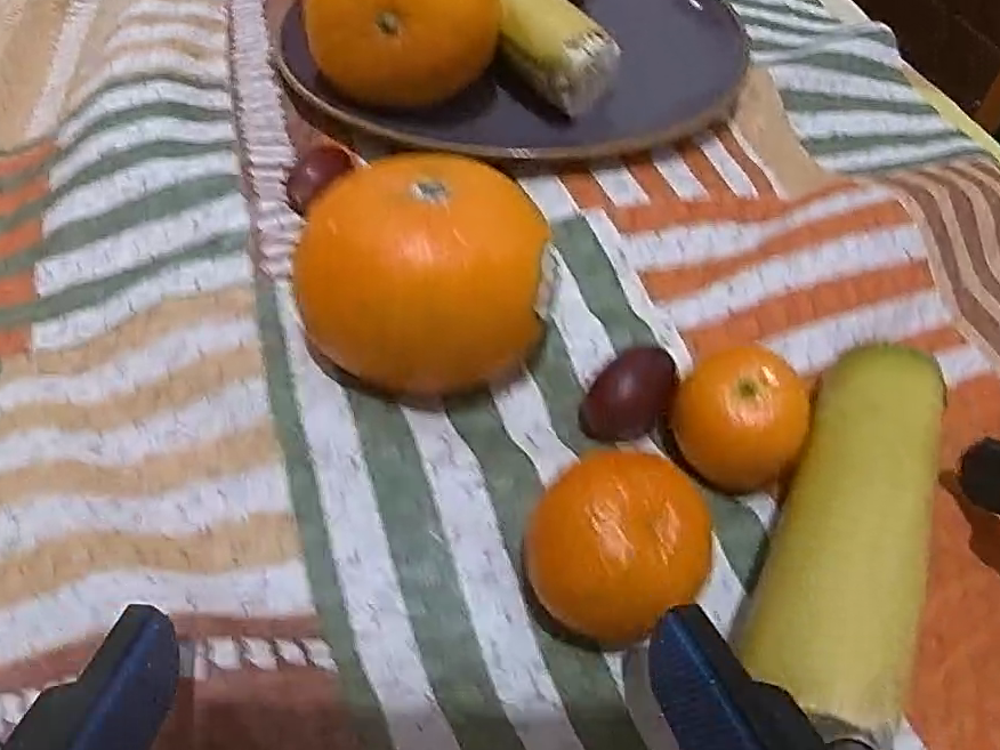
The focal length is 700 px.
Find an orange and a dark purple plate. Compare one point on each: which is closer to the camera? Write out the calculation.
Orange: pixel (620, 533), depth ~ 12.1 cm
Dark purple plate: pixel (684, 43), depth ~ 24.6 cm
Depths: 12.1 < 24.6
Answer: orange
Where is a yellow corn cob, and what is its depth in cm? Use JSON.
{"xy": [563, 54], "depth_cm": 21.1}
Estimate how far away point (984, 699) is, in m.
0.11
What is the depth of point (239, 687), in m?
0.12
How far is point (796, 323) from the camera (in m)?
0.18
